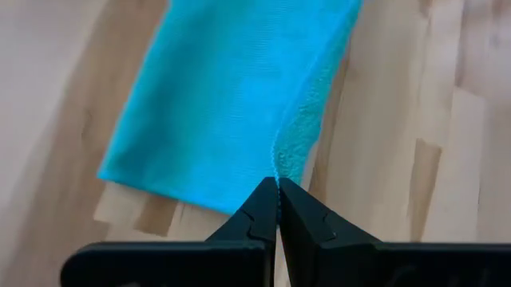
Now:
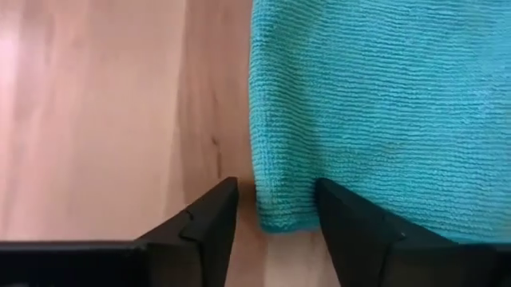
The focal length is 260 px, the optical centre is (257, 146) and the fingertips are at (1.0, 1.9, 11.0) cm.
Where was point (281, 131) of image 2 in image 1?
[142, 120]
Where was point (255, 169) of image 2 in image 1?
[112, 140]
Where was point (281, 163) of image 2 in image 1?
[131, 140]
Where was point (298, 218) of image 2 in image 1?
[127, 177]
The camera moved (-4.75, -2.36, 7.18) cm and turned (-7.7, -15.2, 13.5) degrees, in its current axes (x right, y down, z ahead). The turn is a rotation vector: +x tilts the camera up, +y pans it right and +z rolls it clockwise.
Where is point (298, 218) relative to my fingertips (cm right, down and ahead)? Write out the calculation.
Match in image 1: (127, 177)
Lens distortion: small
Corrected for the turn = (127, 177) rotated by (7.7, 15.2, -13.5) degrees = (211, 160)
Parallax in x = 211 - 298 = -87 px
Pixels from centre = 211 - 257 = -46 px
Depth = (focal length * move right - pixels from centre * move ahead) / parallax = (260 * (-4.75) - (-46) * 7.18) / (-87) = (-1235 - (-330.28)) / (-87) = -904.72 / (-87) = 10.4 cm
Right of the camera = (x - centre x) * depth / focal length = (298 - 257) * 10.4 / 260 = 1.6 cm
Down from the camera = (y - centre y) * depth / focal length = (218 - 146) * 10.4 / 260 = 2.9 cm
Offset = (right, down, depth) - fingertips = (1.6, 2.9, 10.4) - (1.0, 1.9, 11.0) = (0.6, 1.0, -0.6) cm
If I closed now, would that point be between the fingertips? yes
